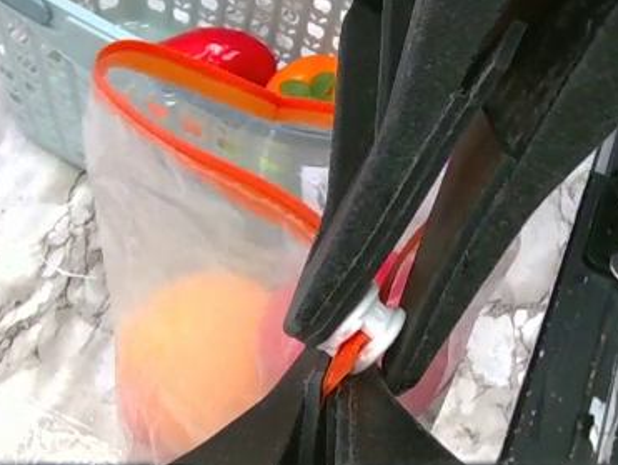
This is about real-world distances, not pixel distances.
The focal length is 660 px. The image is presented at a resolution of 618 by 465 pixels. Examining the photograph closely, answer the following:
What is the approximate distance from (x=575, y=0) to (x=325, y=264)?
0.06 m

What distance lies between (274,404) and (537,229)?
18.49 inches

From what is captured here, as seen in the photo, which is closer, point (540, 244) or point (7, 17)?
point (7, 17)

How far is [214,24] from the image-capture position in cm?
53.7

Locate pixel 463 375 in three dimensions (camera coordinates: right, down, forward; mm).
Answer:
(108, 100, 442)

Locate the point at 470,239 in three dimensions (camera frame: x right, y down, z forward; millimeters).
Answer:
(26, 1, 104)

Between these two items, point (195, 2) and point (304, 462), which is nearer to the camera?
point (304, 462)

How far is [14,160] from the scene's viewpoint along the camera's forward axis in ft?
1.55

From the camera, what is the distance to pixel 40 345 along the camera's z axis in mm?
402

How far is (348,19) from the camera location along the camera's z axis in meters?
0.15

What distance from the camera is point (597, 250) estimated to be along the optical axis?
1.703ft

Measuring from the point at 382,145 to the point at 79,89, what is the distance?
32.2cm

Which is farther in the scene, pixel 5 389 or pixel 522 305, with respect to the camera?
pixel 522 305

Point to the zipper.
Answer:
(215,164)

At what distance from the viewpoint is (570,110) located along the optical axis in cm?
9.5

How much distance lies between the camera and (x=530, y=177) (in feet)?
0.33

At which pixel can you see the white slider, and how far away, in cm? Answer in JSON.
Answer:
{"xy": [370, 327], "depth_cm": 11.2}

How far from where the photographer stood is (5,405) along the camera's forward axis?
1.245 feet

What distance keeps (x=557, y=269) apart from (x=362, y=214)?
447 mm
